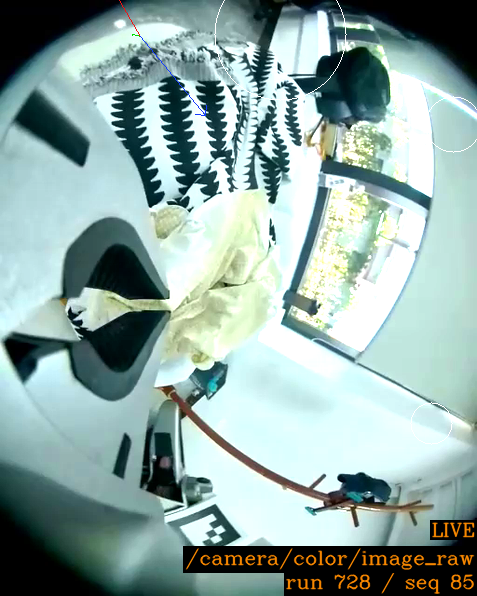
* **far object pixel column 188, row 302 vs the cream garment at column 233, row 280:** The cream garment at column 233, row 280
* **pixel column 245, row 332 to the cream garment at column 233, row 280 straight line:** 12.7 centimeters
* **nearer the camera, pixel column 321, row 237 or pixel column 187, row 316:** Pixel column 187, row 316
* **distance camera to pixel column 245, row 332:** 30.2 centimeters
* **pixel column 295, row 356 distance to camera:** 64.8 centimeters
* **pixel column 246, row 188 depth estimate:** 23.9 centimeters
